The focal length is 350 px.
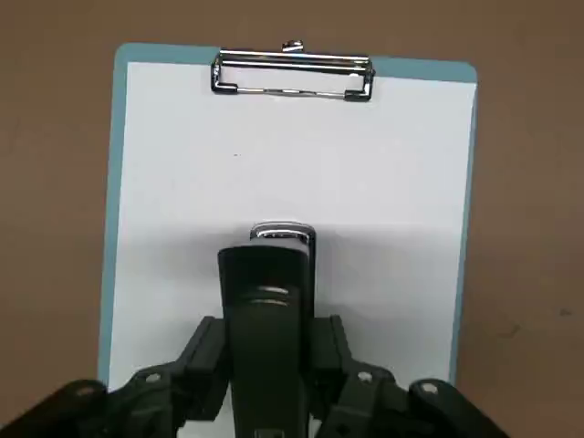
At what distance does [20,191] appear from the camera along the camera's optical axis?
21.9 centimetres

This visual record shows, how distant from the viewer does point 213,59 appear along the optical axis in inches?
8.40

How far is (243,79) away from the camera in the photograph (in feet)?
0.694

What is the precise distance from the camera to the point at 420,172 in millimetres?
212

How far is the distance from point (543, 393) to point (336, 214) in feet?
0.555

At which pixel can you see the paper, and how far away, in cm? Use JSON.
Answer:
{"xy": [366, 201], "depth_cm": 21.3}

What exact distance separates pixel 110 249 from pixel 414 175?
0.192 m

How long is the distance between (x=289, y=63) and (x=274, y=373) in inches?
6.73

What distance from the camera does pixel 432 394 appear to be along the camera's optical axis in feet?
0.300

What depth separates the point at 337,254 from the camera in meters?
0.214

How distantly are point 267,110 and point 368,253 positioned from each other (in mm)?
105

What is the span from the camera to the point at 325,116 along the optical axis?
0.696 feet

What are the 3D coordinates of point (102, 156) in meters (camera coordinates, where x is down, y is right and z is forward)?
(-0.041, -0.119, 0.218)

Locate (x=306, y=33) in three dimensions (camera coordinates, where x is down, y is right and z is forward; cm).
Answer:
(-11.6, 0.7, 21.4)

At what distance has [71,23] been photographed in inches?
8.52

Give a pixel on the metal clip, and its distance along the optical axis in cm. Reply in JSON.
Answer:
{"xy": [293, 74], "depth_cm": 21.1}

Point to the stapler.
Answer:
[269, 319]
